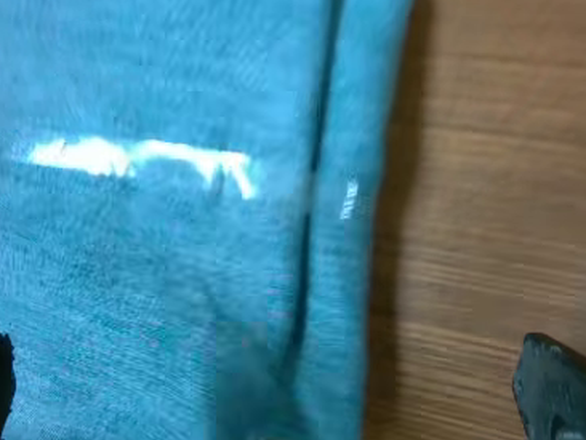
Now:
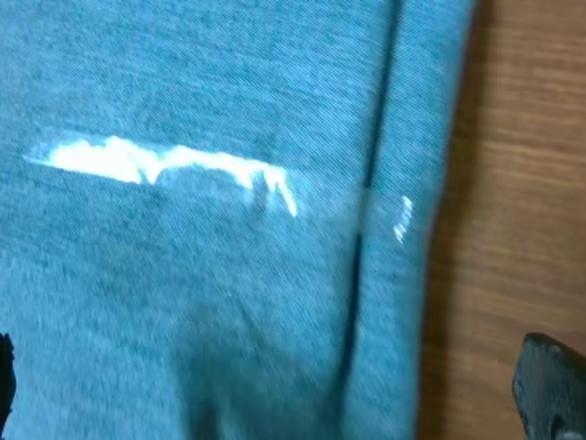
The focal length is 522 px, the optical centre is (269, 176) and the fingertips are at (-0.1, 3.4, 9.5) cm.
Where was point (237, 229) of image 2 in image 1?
[197, 212]
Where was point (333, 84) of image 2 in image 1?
[280, 79]
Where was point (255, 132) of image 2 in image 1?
[211, 124]
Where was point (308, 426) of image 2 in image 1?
[263, 385]
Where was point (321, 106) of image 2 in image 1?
[269, 99]
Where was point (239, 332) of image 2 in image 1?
[199, 304]
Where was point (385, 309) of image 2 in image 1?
[331, 280]
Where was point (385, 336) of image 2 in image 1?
[333, 305]
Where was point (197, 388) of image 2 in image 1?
[163, 355]
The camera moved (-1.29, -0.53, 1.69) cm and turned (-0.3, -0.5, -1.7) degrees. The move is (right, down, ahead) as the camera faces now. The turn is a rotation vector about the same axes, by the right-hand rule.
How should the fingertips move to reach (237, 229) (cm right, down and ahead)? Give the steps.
In image 1: (197, 212)
Lens distortion: small
With the camera's turn undone = (197, 212) rotated by (0.3, 0.5, 1.7) degrees = (201, 207)
Parallax in x = 201 - 237 = -36 px
Pixels from centre = 201 - 269 = -68 px
Depth = (focal length * move right - pixels from centre * move ahead) / parallax = (522 * (-1.29) - (-68) * 1.69) / (-36) = (-673.38 - (-114.92)) / (-36) = -558.46 / (-36) = 15.5 cm
Right of the camera = (x - centre x) * depth / focal length = (237 - 269) * 15.5 / 522 = -1.0 cm
Down from the camera = (y - centre y) * depth / focal length = (229 - 176) * 15.5 / 522 = 1.6 cm
Offset = (right, down, depth) - fingertips = (-1.0, 1.6, 15.5) - (-0.1, 3.4, 9.5) = (-0.9, -1.8, 6.0) cm
Between the fingers? no
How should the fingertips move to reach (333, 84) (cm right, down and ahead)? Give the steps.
In image 1: (280, 79)
Lens distortion: small
With the camera's turn undone = (280, 79) rotated by (0.3, 0.5, 1.7) degrees = (287, 77)
Parallax in x = 287 - 333 = -46 px
Pixels from centre = 287 - 269 = 18 px
Depth = (focal length * move right - pixels from centre * move ahead) / parallax = (522 * (-1.29) - 18 * 1.69) / (-46) = (-673.38 - 30.42) / (-46) = -703.8 / (-46) = 15.3 cm
Right of the camera = (x - centre x) * depth / focal length = (333 - 269) * 15.3 / 522 = 1.9 cm
Down from the camera = (y - centre y) * depth / focal length = (84 - 176) * 15.3 / 522 = -2.7 cm
Offset = (right, down, depth) - fingertips = (1.9, -2.7, 15.3) - (-0.1, 3.4, 9.5) = (2.0, -6.1, 5.8) cm
Between the fingers? no
